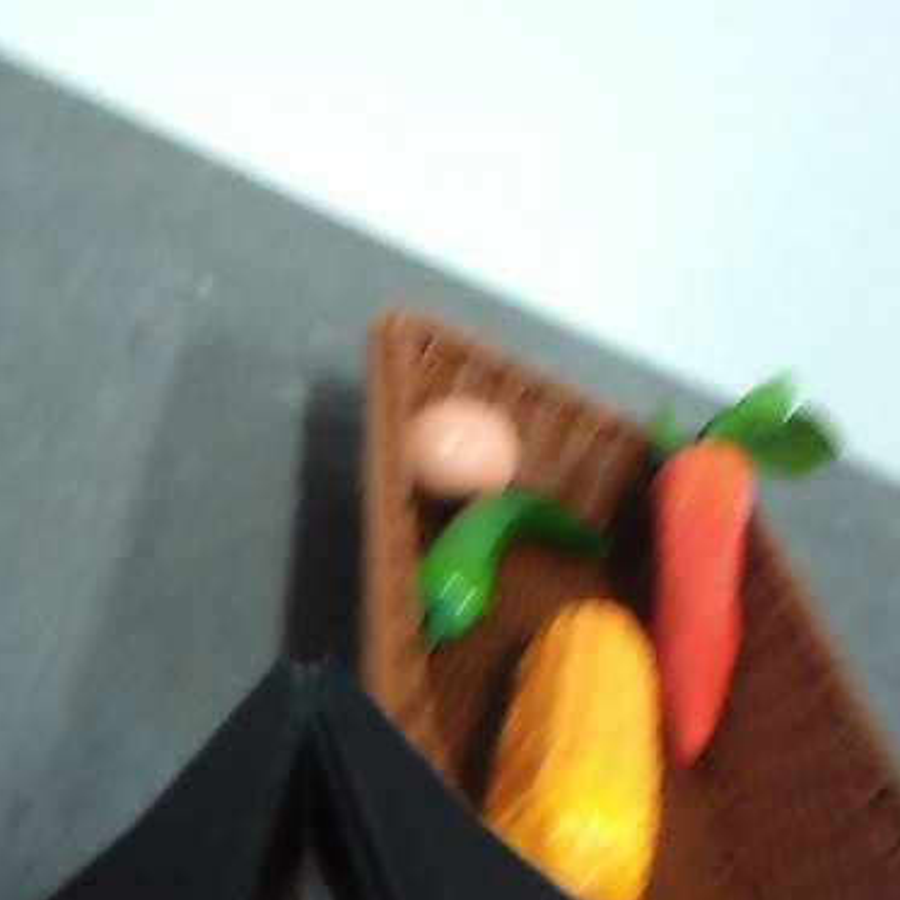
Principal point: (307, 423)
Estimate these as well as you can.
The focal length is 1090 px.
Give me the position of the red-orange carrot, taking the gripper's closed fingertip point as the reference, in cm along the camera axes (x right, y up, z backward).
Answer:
(15.8, -2.8, -32.1)
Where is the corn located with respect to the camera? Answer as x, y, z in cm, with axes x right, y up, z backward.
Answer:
(7.4, -9.0, -29.8)
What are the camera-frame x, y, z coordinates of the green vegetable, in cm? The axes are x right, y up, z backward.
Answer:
(6.5, -4.4, -40.3)
